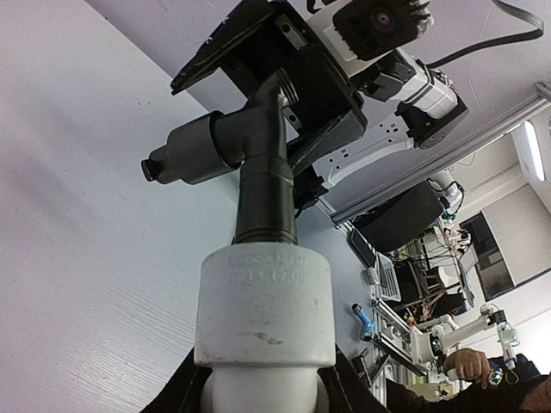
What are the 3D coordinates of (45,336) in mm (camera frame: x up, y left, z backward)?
(-150, 247, -235)

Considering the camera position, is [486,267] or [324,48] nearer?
[324,48]

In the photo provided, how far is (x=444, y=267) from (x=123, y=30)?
14.228ft

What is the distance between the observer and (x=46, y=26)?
0.397 meters

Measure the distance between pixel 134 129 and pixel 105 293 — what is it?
0.972 feet

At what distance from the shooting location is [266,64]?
19.9cm

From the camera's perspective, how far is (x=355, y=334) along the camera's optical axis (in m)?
0.674

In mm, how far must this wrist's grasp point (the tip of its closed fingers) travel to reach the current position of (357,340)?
692

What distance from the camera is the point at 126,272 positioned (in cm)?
35.5

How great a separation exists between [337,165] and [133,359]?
452 mm

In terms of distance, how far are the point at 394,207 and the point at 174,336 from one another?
1308mm

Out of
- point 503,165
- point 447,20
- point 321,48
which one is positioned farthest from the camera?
point 503,165

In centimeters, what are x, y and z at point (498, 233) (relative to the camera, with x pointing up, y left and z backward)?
(-55.9, -400.8, -399.2)

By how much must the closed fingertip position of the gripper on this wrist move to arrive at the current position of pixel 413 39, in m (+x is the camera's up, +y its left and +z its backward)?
(0.140, -0.079, -0.035)

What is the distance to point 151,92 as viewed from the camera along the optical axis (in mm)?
554

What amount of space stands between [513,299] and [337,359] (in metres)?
5.155

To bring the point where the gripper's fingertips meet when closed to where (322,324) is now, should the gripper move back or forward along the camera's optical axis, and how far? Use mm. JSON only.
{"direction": "back", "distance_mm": 29}

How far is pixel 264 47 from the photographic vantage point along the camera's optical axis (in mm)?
193

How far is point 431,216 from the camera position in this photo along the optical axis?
1.536 m

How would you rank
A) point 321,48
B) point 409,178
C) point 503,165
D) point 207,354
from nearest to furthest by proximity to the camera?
1. point 207,354
2. point 321,48
3. point 409,178
4. point 503,165

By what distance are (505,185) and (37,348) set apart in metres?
5.801

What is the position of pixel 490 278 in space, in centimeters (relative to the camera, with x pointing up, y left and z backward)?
(-127.9, -369.1, -379.9)

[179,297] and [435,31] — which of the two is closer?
[179,297]

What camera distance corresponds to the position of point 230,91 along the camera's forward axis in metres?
0.664

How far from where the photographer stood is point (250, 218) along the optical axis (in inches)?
3.29

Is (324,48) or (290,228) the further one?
(324,48)

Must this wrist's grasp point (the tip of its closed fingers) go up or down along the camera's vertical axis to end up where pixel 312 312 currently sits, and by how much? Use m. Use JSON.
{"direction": "up", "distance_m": 0.026}
